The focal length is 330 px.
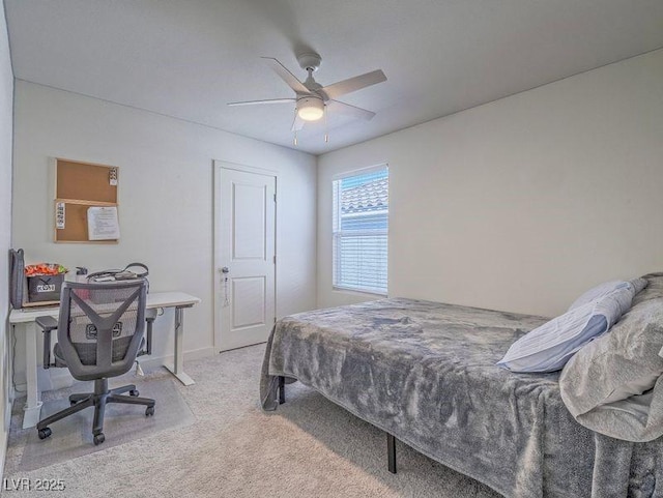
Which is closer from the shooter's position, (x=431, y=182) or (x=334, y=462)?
(x=334, y=462)

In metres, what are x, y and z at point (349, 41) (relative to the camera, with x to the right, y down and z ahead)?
(0.12, -1.33, 2.14)

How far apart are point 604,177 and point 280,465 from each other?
291cm

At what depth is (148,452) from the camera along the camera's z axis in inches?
77.2

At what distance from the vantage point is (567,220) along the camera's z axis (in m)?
2.61

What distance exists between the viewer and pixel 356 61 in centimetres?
238

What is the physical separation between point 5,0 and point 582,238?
3.95 metres

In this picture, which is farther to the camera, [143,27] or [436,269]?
[436,269]

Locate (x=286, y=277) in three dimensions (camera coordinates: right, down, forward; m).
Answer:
(-0.60, 0.39, 4.45)

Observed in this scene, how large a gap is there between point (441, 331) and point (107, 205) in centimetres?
305

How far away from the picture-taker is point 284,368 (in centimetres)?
245

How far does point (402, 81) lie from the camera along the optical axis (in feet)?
8.73

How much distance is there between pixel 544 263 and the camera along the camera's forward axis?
2.73m

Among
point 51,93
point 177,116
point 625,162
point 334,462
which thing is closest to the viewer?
point 334,462

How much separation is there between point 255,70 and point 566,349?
8.44ft

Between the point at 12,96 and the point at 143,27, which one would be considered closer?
the point at 143,27

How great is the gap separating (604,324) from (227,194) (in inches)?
138

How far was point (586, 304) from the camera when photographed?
161 cm

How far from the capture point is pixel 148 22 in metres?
1.97

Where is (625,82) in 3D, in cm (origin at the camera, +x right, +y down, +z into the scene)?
(205, -117, 234)

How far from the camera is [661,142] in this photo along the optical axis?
7.23 ft

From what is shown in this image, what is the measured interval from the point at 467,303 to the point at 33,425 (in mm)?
3490

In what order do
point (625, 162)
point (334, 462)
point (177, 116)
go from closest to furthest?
point (334, 462)
point (625, 162)
point (177, 116)
